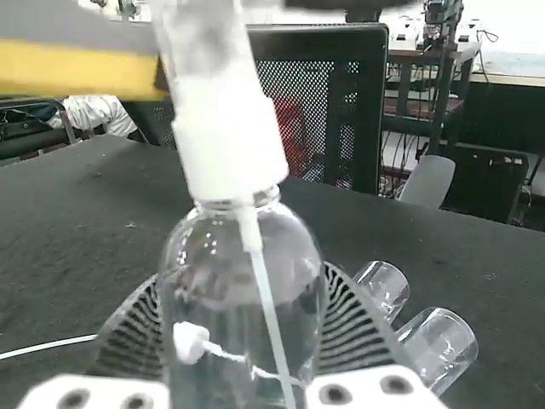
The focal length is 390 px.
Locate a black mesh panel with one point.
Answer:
(324, 95)

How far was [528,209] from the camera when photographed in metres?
1.751

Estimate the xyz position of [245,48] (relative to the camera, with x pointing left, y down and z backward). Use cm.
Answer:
(0.5, -3.4, -8.6)

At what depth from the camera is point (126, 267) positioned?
1.146 ft

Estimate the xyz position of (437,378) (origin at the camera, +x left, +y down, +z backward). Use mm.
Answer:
(-106, 111, -242)

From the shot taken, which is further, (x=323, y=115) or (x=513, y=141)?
(x=513, y=141)

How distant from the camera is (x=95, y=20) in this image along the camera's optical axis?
0.085m

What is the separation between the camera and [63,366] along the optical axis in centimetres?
26.3

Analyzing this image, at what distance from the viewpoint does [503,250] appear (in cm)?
34.7

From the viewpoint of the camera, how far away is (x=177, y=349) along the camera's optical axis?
0.093 metres

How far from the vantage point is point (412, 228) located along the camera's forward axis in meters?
0.381

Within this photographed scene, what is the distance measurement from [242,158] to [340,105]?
42.0cm

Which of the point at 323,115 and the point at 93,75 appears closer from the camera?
the point at 93,75

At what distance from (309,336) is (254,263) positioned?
0.96 inches

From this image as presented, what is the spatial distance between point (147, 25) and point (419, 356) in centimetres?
25.2

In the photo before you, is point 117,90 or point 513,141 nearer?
point 117,90

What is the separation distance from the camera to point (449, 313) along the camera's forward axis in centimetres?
27.8

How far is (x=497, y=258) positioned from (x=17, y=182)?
1.887 feet
